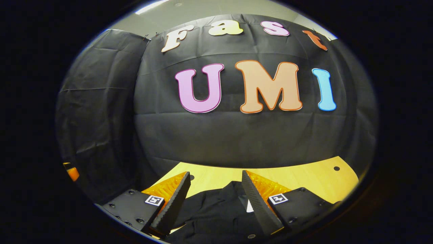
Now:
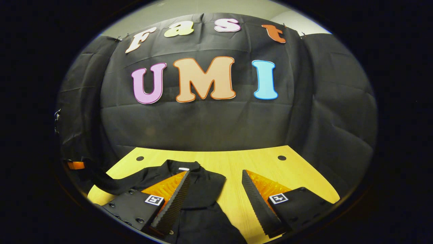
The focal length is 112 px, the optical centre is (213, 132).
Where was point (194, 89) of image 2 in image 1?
[261, 97]
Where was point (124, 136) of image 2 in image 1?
[166, 148]
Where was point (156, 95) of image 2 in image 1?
[212, 103]
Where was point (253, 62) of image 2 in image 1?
[313, 70]
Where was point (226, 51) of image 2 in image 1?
[286, 56]
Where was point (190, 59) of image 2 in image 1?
[254, 62]
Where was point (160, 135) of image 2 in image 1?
[216, 150]
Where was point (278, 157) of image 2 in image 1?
[334, 168]
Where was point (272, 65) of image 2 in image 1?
[328, 74]
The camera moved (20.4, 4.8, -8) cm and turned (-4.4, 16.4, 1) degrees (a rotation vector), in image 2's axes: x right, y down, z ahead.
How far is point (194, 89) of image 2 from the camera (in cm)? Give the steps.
Same point in image 1: (261, 97)
Lens distortion: too large to triangulate
Estimated depth ≈ 61.8 cm
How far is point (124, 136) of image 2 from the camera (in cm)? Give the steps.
Same point in image 1: (166, 148)
Lens distortion: too large to triangulate
Estimated depth ≈ 69.0 cm
